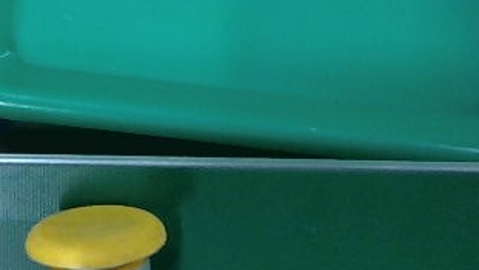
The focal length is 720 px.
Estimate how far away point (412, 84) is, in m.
0.29
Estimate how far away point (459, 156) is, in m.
0.27
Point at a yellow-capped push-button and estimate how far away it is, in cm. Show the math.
Pixel: (90, 239)
Endpoints: (26, 242), (164, 242)
Size in the image = 164 - 26 = 138 px
Physical size: about 3.8 cm
Distance from the camera = focal length * physical size / size in the image = 720 * 3.8 / 138 = 19.8 cm
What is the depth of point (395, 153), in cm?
26.7
